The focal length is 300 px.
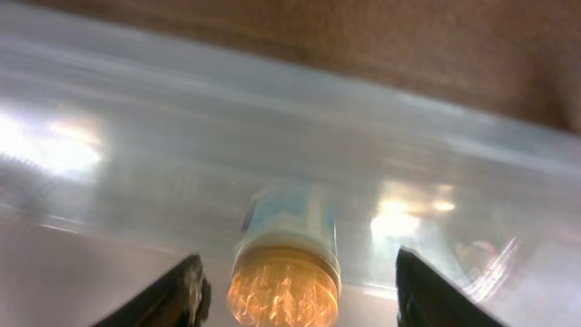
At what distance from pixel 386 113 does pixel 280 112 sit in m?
0.05

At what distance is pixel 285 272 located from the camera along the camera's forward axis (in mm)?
96

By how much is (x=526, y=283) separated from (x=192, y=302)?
190 millimetres

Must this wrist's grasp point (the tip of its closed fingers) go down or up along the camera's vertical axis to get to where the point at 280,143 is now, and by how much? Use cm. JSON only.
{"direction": "up", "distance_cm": 4.4}

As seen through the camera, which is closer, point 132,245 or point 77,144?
point 77,144

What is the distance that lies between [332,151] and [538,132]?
0.09m

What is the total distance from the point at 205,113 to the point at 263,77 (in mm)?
32

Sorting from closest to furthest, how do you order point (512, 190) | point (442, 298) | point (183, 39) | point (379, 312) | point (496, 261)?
point (442, 298) → point (183, 39) → point (512, 190) → point (496, 261) → point (379, 312)

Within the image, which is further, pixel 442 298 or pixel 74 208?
pixel 74 208

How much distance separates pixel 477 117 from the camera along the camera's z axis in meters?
0.13

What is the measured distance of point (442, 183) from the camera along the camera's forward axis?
0.14 meters

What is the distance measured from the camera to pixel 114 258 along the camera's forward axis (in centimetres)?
18.5

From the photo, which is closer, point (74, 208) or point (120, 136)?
point (120, 136)

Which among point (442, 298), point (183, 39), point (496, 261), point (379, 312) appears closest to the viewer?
point (442, 298)

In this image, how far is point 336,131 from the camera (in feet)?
0.45

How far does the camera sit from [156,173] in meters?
0.15

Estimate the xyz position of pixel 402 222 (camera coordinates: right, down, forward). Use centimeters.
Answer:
(6.1, 3.2, 15.7)

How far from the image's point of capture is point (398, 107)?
129 mm

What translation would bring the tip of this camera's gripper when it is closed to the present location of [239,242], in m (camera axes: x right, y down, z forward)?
(-0.028, 0.011, 0.076)

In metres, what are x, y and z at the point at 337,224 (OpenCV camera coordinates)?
(0.027, 0.034, 0.161)

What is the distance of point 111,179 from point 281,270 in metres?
0.12

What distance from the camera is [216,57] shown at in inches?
4.93

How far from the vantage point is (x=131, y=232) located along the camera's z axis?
0.571ft

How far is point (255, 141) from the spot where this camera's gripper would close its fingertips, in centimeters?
6.7

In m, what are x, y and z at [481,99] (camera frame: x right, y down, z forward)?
(0.083, -0.027, 0.125)

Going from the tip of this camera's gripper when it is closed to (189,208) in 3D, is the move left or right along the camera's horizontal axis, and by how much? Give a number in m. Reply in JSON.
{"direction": "left", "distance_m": 0.054}

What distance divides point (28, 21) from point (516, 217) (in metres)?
0.25
